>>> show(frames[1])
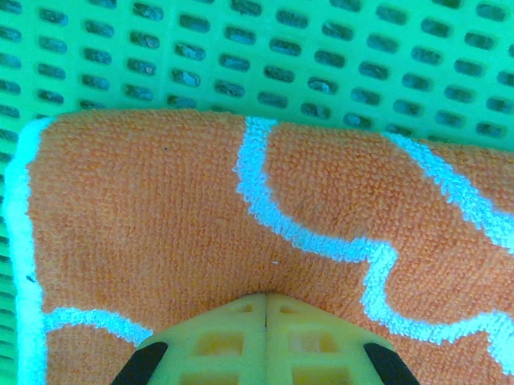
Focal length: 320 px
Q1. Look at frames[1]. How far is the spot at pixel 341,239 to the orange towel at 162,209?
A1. 4.8 cm

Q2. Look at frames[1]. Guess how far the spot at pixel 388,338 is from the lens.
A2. 9.0 cm

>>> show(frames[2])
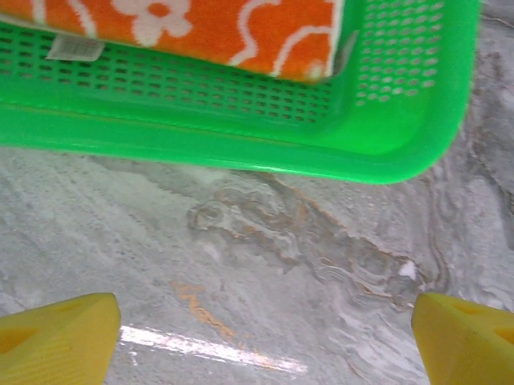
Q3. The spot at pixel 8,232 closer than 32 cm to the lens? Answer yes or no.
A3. Yes

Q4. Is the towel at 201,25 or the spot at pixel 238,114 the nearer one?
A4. The towel at 201,25

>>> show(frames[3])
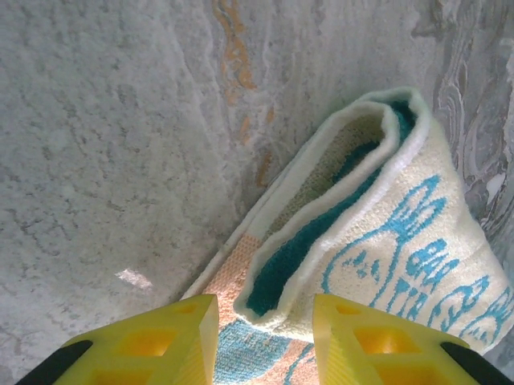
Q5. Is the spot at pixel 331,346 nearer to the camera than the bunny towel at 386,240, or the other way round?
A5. The spot at pixel 331,346

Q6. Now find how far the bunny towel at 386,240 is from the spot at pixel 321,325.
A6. 5.3 cm

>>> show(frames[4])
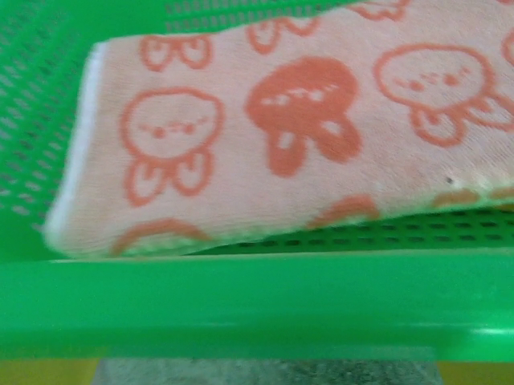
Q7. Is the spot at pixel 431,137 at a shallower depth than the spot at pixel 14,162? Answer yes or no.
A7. Yes

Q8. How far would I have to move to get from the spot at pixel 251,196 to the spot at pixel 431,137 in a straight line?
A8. 6.8 cm

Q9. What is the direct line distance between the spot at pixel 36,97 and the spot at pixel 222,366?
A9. 15.6 cm

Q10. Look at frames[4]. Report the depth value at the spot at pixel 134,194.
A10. 11.4 cm

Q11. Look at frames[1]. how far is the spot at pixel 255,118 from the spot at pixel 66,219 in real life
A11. 5.8 cm

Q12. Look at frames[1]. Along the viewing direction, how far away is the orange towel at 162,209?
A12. 8.3 cm

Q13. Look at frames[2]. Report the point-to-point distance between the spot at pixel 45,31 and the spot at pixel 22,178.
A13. 10.1 cm

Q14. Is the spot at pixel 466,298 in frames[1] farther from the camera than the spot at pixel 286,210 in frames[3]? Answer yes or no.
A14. No

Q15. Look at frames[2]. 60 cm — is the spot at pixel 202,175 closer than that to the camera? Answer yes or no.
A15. Yes

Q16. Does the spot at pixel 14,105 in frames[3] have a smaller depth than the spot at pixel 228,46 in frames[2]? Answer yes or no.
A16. Yes

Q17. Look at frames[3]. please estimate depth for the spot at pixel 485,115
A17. 15.7 cm

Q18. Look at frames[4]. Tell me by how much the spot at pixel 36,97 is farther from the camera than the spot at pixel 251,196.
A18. 4.6 cm

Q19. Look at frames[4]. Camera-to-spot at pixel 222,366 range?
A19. 13.0 cm

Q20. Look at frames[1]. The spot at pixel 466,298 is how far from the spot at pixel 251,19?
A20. 9.4 cm

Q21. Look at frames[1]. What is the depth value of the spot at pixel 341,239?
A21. 8.1 cm

